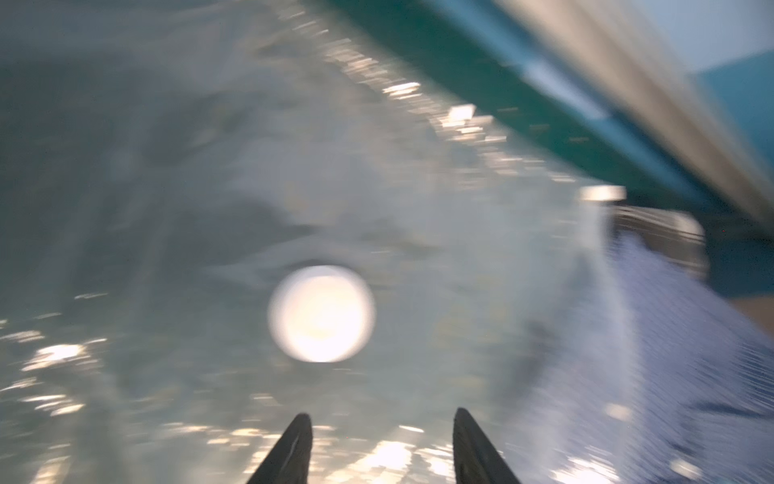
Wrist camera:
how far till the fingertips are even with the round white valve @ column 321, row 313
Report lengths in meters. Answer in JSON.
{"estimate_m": 0.061}
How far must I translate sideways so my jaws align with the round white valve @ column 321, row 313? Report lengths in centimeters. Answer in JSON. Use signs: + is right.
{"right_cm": -3.6}
